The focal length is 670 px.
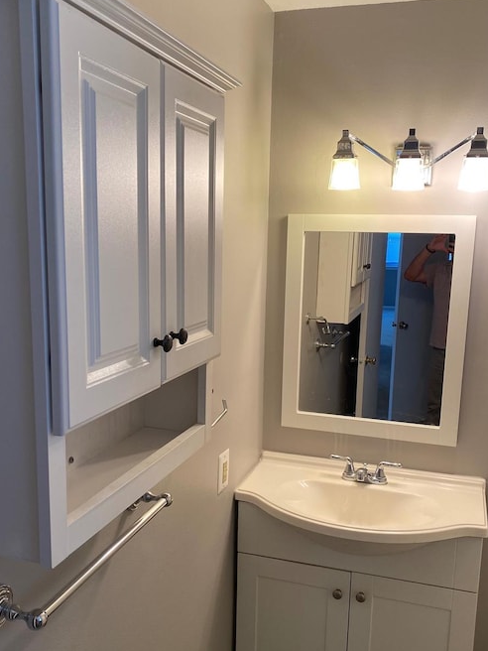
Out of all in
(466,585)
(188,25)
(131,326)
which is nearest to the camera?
(131,326)

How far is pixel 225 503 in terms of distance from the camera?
6.77 feet

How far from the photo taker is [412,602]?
200 centimetres

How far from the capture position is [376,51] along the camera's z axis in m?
2.17

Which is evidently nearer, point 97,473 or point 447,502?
point 97,473

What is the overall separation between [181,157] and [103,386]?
45cm

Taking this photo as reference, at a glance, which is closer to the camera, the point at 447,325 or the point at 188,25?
the point at 188,25

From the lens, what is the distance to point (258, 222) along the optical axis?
87.8 inches

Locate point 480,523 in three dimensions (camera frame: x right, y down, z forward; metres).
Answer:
(0.69, 0.58, 1.93)

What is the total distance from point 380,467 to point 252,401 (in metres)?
0.49

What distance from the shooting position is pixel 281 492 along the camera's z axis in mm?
2167

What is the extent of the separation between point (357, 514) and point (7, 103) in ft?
5.71

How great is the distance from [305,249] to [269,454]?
75cm

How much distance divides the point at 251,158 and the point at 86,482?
127 centimetres

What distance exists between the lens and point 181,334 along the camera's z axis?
1.19 m

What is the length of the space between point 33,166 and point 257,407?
5.37 feet

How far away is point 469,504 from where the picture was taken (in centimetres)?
207

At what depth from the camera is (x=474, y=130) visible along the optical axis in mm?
2111

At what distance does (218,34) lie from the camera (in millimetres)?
1782

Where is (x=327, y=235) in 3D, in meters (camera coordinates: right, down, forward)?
(0.28, -0.30, 2.28)

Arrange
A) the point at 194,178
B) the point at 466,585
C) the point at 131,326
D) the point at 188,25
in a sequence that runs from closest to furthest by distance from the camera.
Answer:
the point at 131,326 < the point at 194,178 < the point at 188,25 < the point at 466,585

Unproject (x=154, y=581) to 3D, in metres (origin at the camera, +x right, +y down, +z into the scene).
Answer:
(-0.22, 0.62, 1.60)
